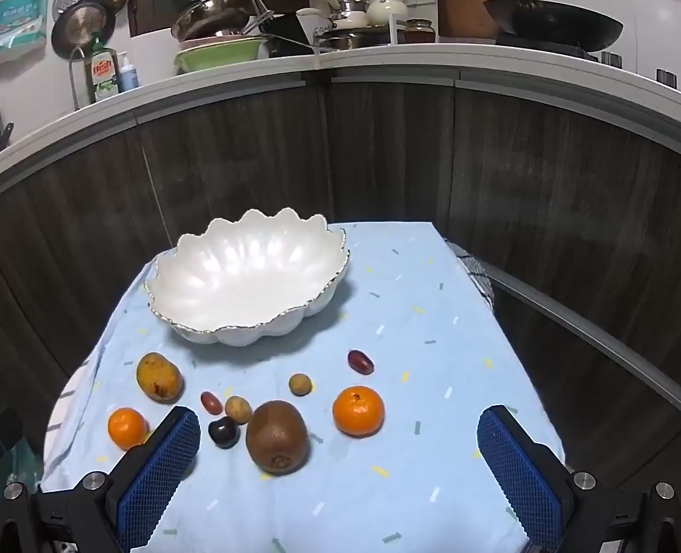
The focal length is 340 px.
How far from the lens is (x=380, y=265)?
515 millimetres

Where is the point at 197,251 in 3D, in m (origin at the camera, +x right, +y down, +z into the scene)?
(-0.228, -0.043, 0.507)

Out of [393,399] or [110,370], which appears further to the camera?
[110,370]

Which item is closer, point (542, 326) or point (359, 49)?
point (542, 326)

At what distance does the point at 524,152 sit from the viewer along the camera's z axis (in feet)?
1.42

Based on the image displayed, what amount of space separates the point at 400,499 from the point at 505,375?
174 mm

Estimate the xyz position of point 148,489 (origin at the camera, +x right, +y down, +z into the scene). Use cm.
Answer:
(-5.0, 5.4, 6.5)

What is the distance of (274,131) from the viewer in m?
0.72

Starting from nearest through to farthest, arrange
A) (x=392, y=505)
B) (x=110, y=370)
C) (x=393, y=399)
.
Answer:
(x=392, y=505) → (x=393, y=399) → (x=110, y=370)

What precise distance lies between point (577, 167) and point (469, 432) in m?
0.38

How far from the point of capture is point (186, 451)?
0.291 ft

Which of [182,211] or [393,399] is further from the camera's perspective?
[182,211]

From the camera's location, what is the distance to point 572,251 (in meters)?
0.43

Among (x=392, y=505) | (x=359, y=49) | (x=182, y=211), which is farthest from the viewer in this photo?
(x=182, y=211)

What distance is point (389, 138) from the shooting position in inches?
25.71

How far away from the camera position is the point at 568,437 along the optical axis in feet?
1.71

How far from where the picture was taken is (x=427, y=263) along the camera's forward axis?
0.51m

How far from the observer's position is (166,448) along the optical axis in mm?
78

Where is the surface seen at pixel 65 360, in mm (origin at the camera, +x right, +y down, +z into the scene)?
(-657, 181, 590)

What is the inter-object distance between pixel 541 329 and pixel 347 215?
563mm

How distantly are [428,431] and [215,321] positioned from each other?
0.986ft

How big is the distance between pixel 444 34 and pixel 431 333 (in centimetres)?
106.4

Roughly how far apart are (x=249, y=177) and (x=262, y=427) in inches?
24.54
